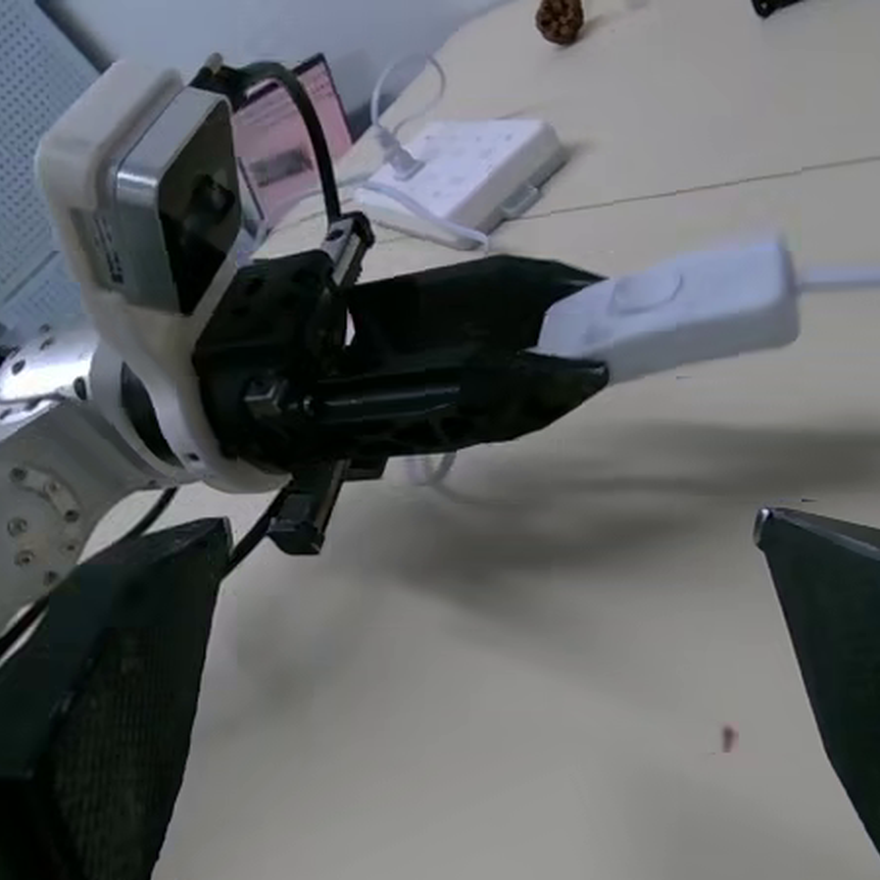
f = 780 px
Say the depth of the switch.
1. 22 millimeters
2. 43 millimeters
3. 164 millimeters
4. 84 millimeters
3
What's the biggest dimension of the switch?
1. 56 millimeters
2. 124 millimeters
1
